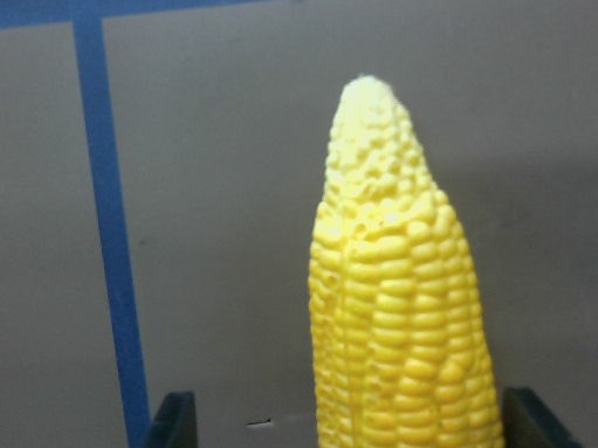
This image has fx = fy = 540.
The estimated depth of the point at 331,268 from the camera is 12 cm.
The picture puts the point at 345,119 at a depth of 13 cm.
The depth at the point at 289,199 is 17 cm.
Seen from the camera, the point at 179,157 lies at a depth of 17 cm.
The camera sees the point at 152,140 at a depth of 17 cm.
